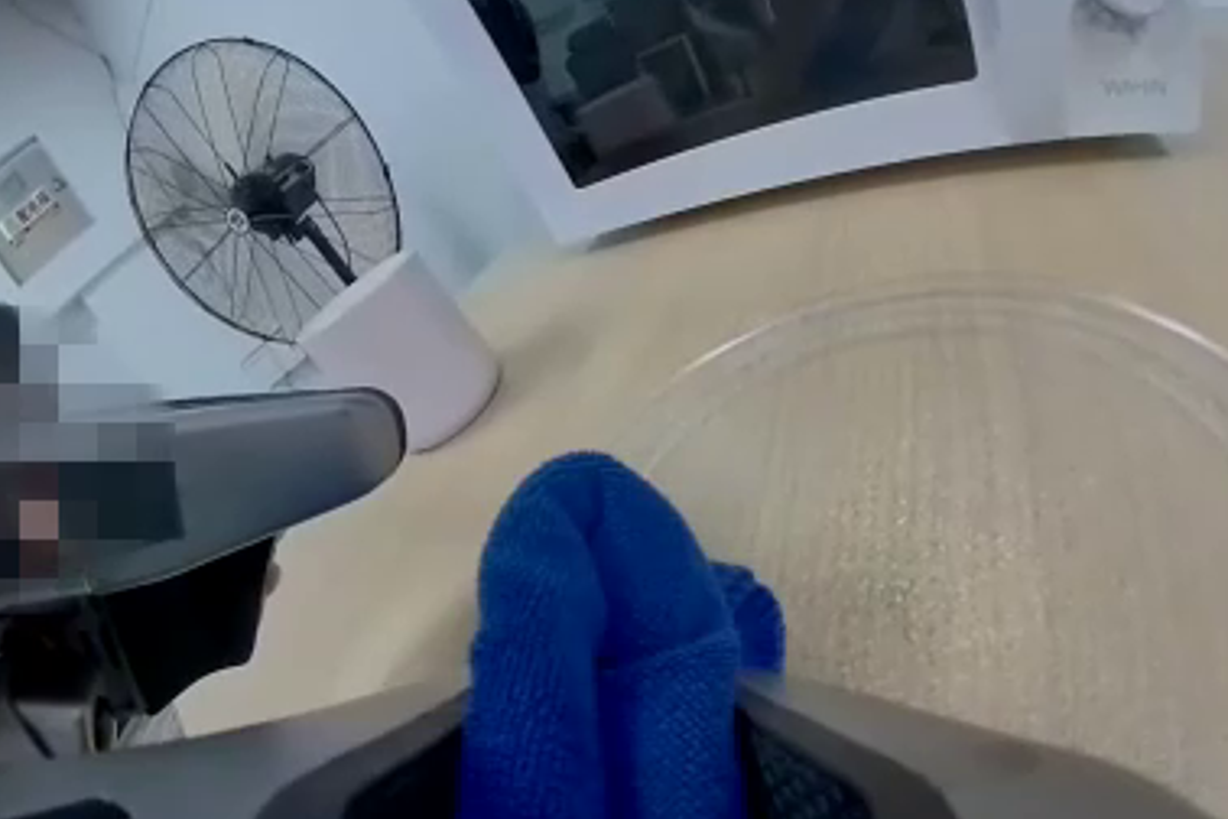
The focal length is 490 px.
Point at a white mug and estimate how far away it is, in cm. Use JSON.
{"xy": [397, 336], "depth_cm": 23.7}
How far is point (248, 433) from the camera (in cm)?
8.6
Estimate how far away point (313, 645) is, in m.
0.202
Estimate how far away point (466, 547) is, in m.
0.201
